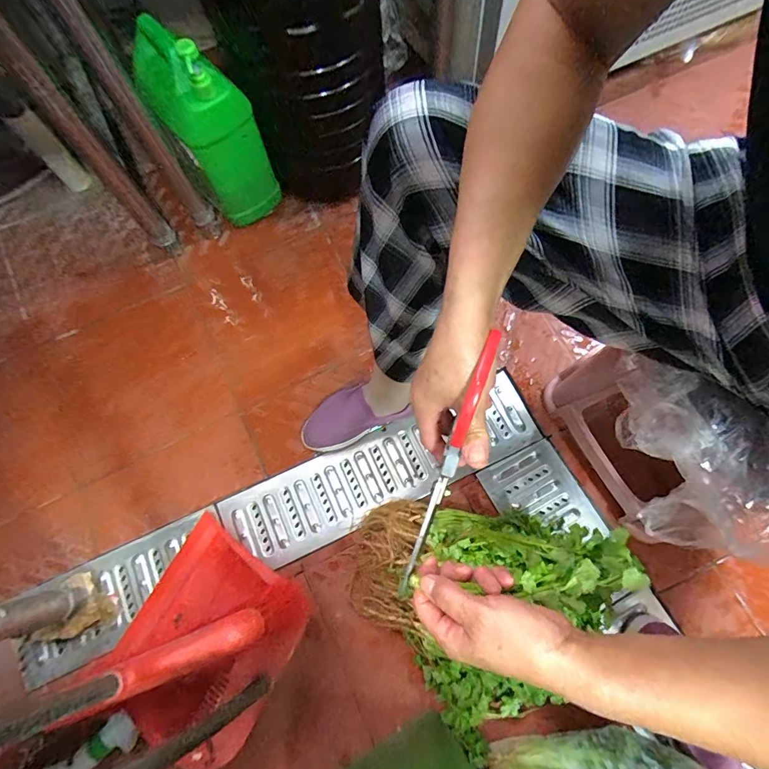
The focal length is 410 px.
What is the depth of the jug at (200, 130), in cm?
71.0
